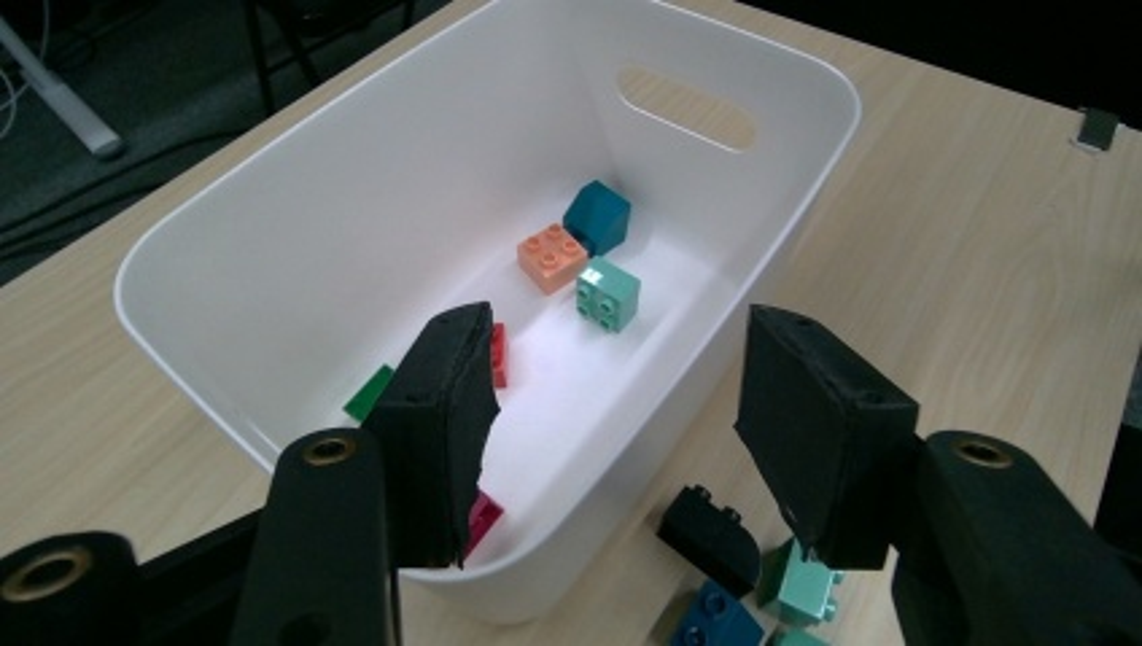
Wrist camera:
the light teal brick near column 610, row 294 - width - 3.6 centimeters.
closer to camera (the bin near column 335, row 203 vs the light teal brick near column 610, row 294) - The bin.
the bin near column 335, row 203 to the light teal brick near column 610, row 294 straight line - 14.6 centimeters.
